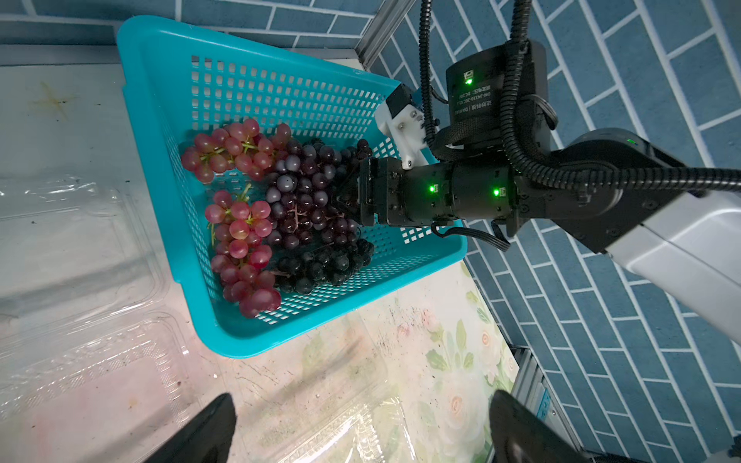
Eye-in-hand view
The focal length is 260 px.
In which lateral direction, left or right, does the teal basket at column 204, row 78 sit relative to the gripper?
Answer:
left
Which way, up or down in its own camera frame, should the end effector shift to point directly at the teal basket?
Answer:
up
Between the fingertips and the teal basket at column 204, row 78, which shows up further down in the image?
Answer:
the fingertips
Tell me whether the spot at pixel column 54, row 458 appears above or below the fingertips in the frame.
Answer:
below
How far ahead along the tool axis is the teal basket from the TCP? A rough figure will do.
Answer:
0.23 m
